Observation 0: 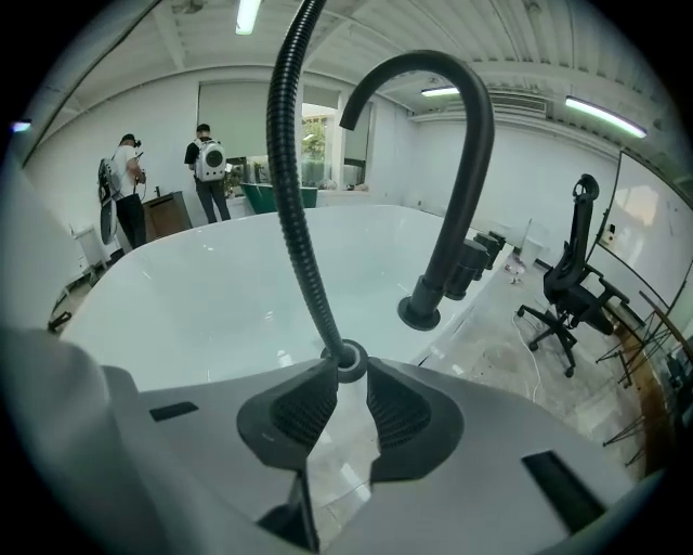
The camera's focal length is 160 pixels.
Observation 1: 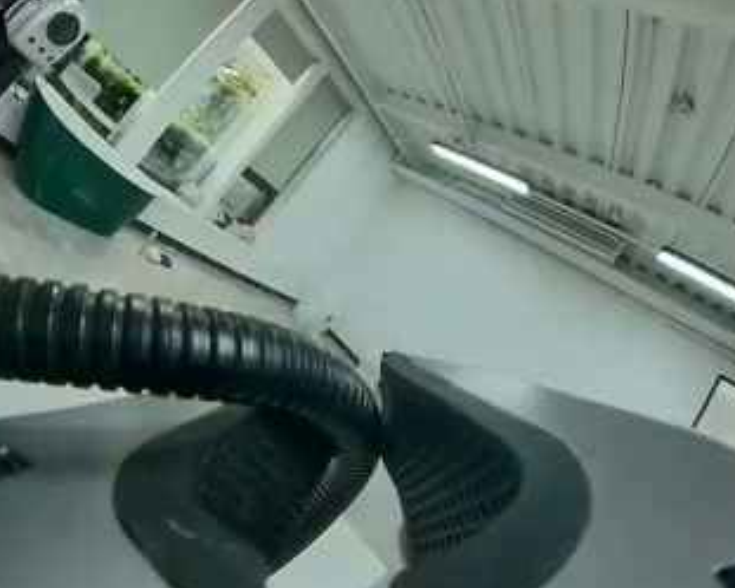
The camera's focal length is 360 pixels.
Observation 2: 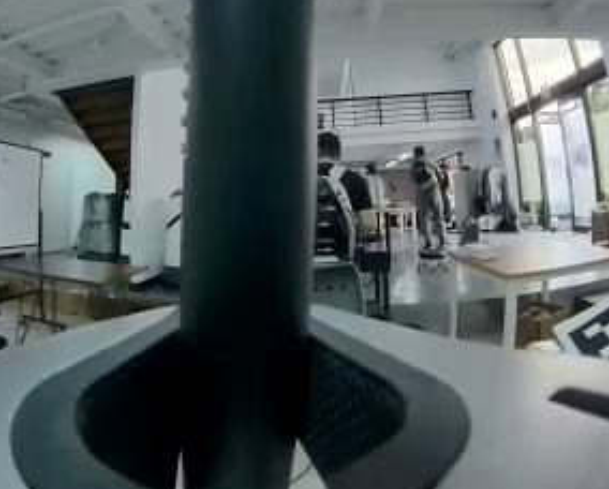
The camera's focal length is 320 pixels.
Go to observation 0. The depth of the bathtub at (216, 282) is 2 feet.
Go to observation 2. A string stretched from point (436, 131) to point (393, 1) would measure 14 feet.
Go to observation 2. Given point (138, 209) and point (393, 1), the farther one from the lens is point (138, 209).
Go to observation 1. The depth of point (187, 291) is 10 feet.
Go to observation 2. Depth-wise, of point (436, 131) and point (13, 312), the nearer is point (13, 312).
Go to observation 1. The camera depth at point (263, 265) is 15 feet.
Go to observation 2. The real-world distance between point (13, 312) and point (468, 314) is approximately 15 feet.
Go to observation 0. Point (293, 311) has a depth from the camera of 3 feet.
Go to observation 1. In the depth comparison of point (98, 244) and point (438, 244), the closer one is point (98, 244).
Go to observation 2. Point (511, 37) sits 8 feet from the camera.
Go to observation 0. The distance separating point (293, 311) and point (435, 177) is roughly 15 feet.
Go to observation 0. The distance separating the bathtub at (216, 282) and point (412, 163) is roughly 17 feet.
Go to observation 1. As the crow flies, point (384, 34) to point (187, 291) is 10 feet.
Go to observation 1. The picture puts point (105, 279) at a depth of 7 feet.
